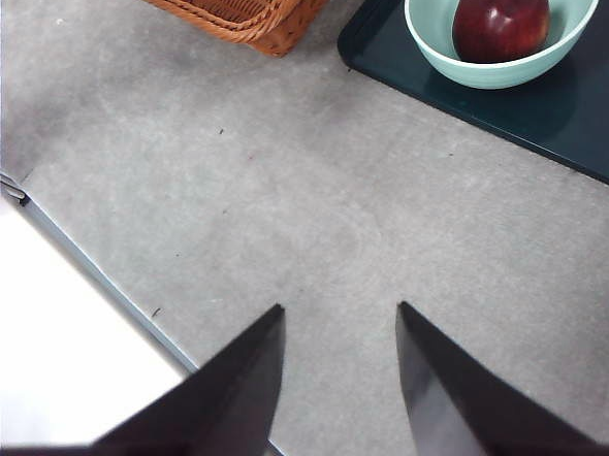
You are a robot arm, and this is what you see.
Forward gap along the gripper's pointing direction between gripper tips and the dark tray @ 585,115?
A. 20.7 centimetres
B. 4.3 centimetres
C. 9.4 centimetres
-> A
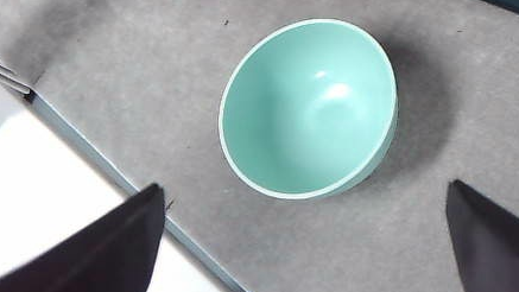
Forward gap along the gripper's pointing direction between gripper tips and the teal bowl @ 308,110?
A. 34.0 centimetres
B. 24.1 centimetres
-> B
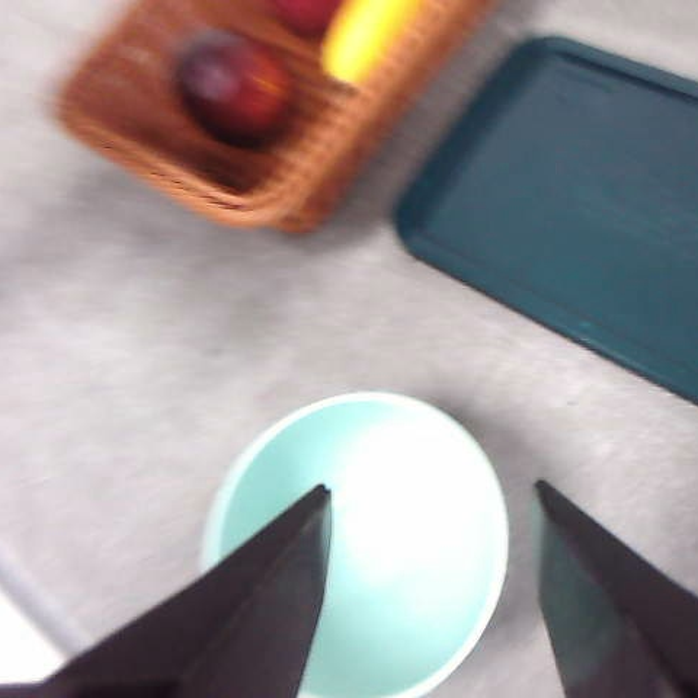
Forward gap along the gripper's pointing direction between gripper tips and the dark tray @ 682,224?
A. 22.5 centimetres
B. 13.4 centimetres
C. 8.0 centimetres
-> A
